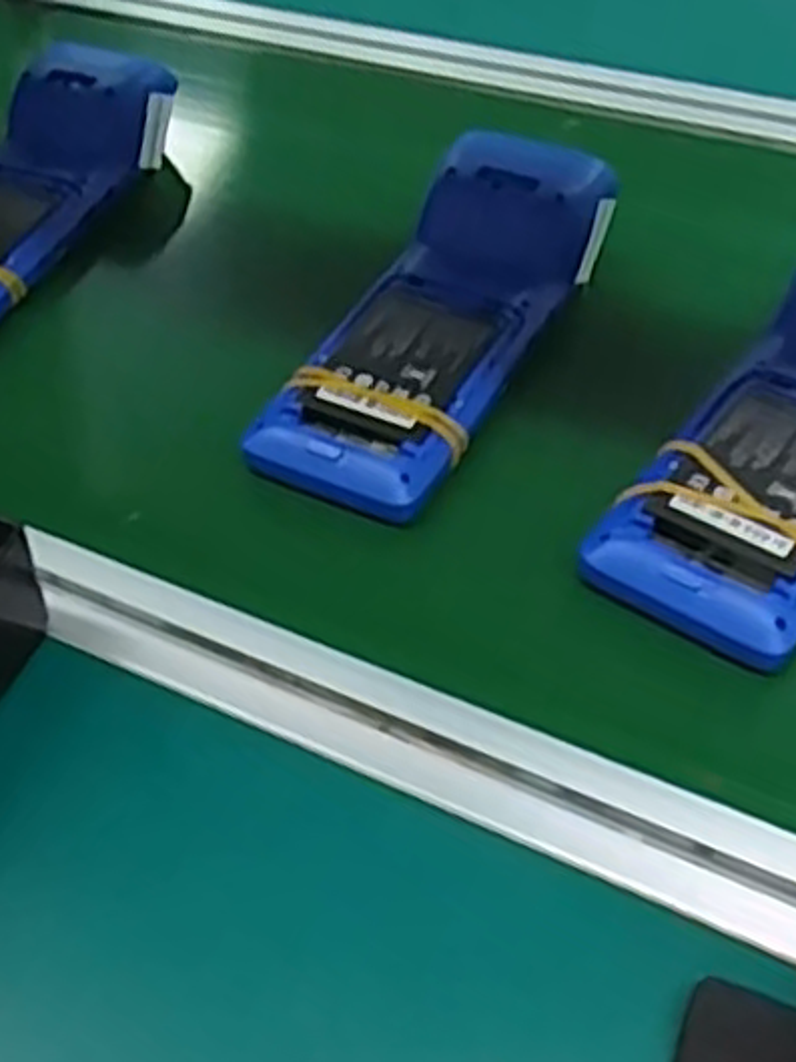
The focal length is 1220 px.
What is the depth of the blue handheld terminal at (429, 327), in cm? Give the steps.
Edges: (567, 147), (315, 497)
Actual size ≈ 19.0 cm
Size in the image = √((567 − 315)² + (497 − 147)²) = 431 px
Distance from the camera = focal length × actual size / size in the image = 1220 × 19.0 / 431 = 53.8 cm
